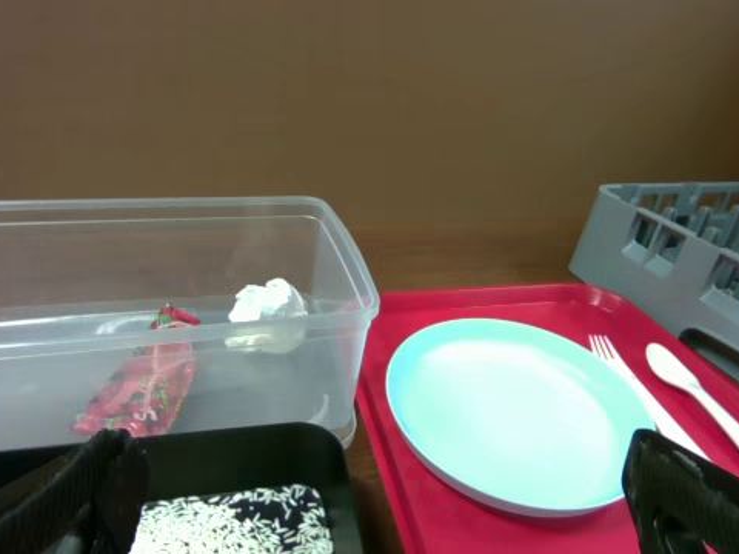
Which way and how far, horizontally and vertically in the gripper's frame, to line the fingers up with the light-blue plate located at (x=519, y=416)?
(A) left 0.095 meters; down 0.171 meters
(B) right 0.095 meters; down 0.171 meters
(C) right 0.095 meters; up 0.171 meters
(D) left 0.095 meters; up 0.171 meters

B

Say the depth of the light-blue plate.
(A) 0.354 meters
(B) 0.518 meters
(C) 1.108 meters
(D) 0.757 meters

A

